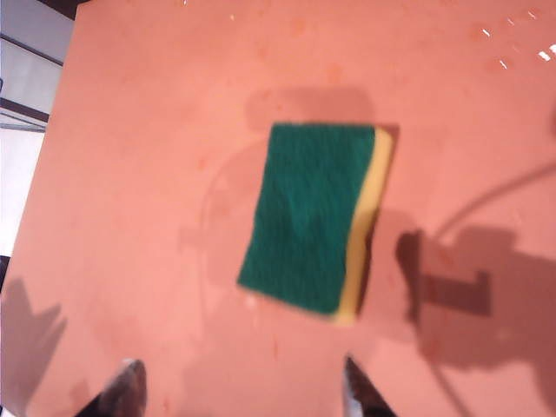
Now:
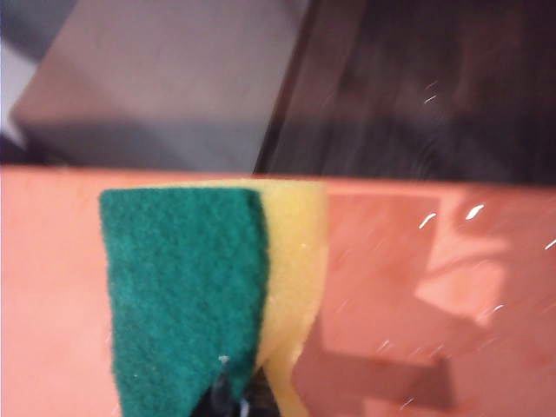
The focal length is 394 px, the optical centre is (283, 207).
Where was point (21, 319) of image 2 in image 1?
[151, 100]
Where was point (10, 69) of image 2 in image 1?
out of view
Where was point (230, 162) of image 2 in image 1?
out of view
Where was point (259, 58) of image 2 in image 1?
out of view
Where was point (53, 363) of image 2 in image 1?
[186, 123]
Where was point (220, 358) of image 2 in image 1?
moved
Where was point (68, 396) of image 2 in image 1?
[204, 141]
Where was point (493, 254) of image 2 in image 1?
out of view
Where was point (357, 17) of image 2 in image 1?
out of view
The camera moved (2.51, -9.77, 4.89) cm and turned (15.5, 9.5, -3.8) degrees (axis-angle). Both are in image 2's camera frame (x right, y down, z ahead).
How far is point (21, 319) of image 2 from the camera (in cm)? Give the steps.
In image 1: (151, 100)
Lens distortion: small
Corrected for the turn = (151, 100) rotated by (-15.5, -9.5, 3.8) degrees = (84, 195)
Disparity in y = 195 − 319 = -124 px
Pixels from centre = 195 − 207 = -12 px
Depth = (focal length × move down − pixels from centre × move ahead) / disparity = (394 × (-9.77) − (-12) × 4.89) / (-124) = (-3849.38 − (-58.68)) / (-124) = -3790.7 / (-124) = 30.6 cm
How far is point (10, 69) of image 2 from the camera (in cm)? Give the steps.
In image 1: out of view, so can't triangulate
Depth by eye ≈ 47.8 cm
